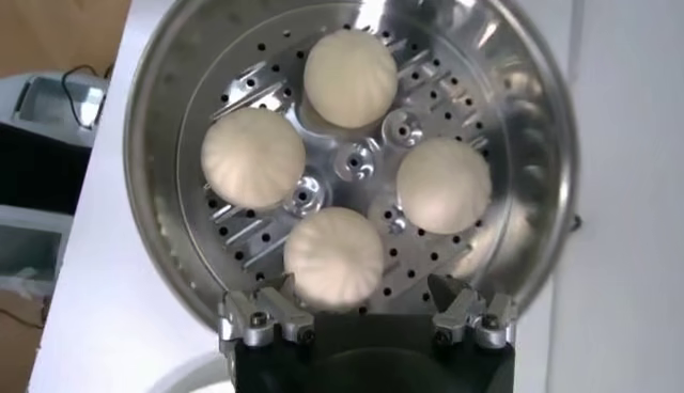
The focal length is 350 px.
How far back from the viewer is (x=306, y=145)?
0.959 ft

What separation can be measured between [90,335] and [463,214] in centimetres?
42.0

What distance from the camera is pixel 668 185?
49.6 cm

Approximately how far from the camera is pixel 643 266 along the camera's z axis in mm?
477

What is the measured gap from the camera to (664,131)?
50.6 centimetres

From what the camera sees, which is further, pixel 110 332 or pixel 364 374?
pixel 110 332

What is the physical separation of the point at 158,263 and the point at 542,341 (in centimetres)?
46.1

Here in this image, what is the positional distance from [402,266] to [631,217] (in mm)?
402

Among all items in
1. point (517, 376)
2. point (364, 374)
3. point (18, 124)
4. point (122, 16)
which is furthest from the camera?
point (122, 16)

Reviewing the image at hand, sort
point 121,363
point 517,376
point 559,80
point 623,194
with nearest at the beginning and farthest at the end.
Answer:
point 559,80 → point 121,363 → point 517,376 → point 623,194

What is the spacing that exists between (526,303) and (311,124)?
0.207m

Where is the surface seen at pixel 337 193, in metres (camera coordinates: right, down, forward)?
(-0.007, -0.004, 0.291)

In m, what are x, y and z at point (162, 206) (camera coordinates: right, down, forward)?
(-0.121, 0.006, 0.229)

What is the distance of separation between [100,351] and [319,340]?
14.71 inches

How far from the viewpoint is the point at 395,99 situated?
0.999 ft

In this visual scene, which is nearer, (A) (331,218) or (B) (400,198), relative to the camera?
(A) (331,218)

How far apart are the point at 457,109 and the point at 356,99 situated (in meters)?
0.102

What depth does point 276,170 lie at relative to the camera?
0.802 feet

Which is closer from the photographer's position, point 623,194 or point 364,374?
point 364,374

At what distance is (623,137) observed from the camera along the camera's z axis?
496mm

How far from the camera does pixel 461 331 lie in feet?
0.492

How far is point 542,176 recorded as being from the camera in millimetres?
246

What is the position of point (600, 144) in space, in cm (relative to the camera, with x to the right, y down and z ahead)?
(35.8, -7.5, 48.8)
